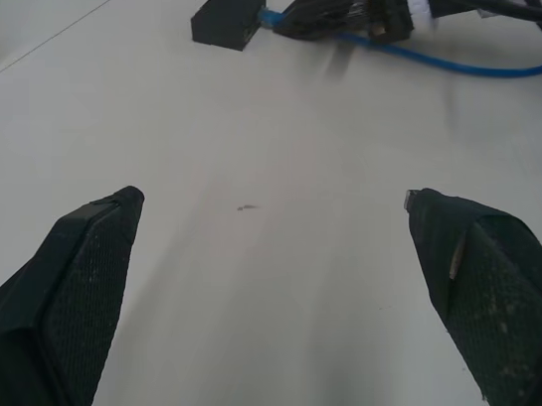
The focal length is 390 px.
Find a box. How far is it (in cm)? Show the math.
Pixel: (228, 19)
Edge pixels: (195, 13), (260, 25)
Size in the image = sqrt((260 - 195)^2 + (25 - 13)^2) = 66 px
Real size: about 5.3 cm
Depth = focal length * real size / size in the image = 390 * 5.3 / 66 = 31.3 cm
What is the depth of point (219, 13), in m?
0.313
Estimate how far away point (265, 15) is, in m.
0.318
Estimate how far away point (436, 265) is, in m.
0.085
